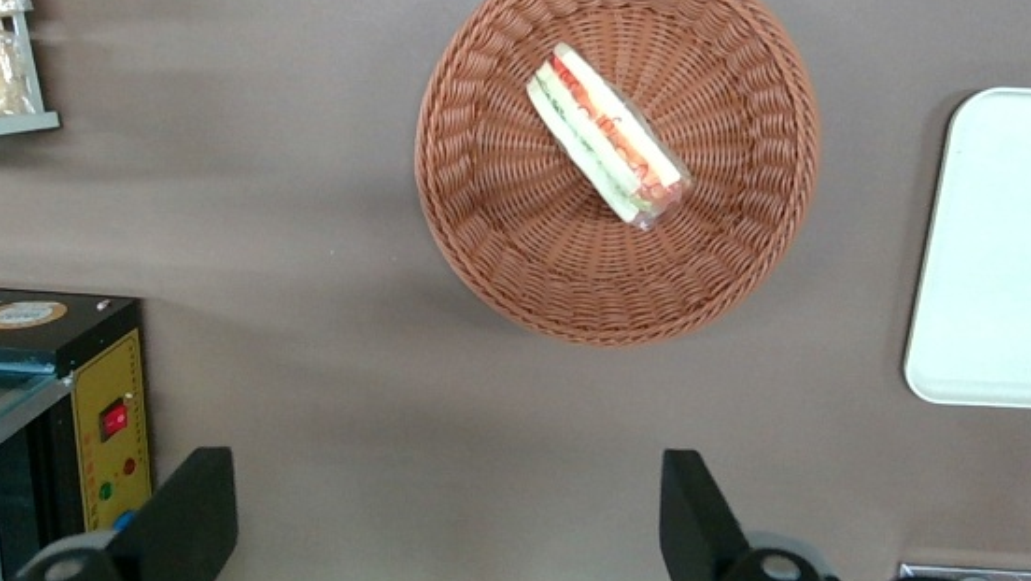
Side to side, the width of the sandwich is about 50 millimetres.
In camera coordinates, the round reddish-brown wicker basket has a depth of 578 millimetres.
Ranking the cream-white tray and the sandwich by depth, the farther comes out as the cream-white tray.
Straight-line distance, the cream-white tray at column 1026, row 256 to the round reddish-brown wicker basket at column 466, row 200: 461 millimetres.
